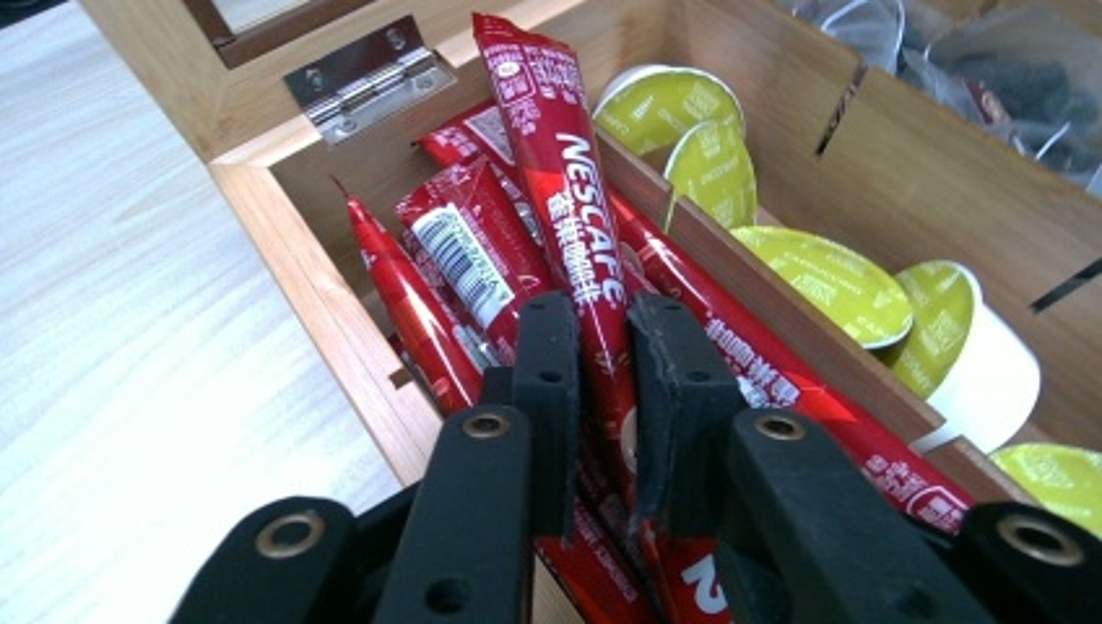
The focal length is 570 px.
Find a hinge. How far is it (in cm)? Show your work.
Position in the image: (383, 71)
Edges: (305, 112), (430, 49)
Size in the image = sqrt((430 - 305)^2 + (112 - 49)^2) = 140 px
Physical size: about 3.8 cm
Distance = focal length * physical size / size in the image = 570 * 3.8 / 140 = 15.5 cm
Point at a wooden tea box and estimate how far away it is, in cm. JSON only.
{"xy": [890, 178], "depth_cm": 15.7}
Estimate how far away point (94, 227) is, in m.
0.228
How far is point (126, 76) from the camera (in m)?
0.273
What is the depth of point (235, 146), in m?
0.143
